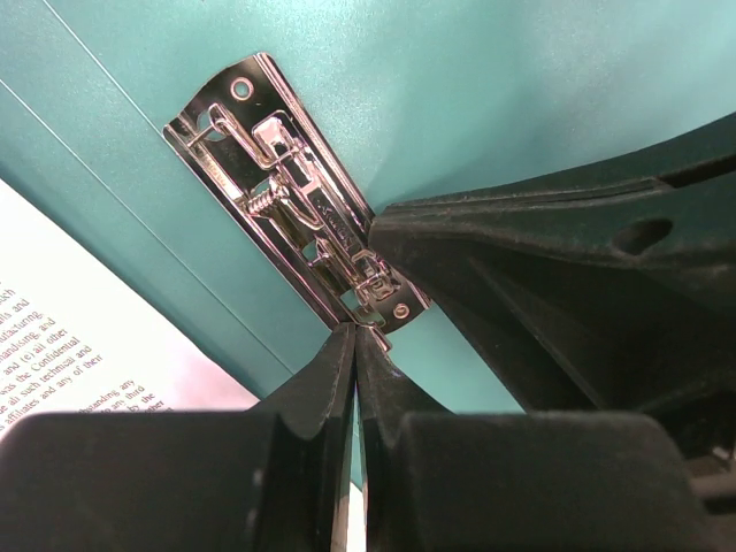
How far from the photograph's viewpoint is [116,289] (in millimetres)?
136

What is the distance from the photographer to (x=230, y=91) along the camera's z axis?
119 millimetres

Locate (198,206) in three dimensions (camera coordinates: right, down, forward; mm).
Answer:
(-47, -21, 130)

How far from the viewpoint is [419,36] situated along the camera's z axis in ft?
0.408

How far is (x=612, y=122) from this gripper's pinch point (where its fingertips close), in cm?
11.2

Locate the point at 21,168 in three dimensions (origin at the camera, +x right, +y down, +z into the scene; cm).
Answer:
(-8.8, -2.9, 11.6)

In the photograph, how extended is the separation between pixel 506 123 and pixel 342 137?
5.3 centimetres

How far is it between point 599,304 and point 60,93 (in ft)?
0.440

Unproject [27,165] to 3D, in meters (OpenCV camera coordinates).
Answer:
(-0.086, -0.030, 0.116)

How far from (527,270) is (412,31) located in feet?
0.245

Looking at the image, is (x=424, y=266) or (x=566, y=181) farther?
(x=424, y=266)

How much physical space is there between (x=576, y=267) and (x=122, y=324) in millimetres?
130

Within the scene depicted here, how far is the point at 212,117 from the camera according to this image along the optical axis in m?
0.121

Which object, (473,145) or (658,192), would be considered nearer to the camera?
(658,192)

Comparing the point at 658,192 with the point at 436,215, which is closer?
the point at 658,192

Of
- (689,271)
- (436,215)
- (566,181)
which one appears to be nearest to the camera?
(689,271)

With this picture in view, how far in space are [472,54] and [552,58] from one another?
0.088 ft

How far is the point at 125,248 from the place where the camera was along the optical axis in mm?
131

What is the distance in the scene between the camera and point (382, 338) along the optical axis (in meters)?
0.166

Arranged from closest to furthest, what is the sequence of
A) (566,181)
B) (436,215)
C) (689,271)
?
(689,271)
(566,181)
(436,215)

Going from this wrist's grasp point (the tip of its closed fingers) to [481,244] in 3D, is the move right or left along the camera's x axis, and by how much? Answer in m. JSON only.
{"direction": "right", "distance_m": 0.029}

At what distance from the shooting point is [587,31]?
0.135 m

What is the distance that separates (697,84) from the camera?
0.151 m

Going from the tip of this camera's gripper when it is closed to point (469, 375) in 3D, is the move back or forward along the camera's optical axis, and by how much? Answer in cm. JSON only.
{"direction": "forward", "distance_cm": 3.6}

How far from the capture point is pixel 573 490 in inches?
1.16

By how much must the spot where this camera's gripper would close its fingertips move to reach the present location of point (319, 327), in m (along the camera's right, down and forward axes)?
(-0.013, -0.002, 0.009)
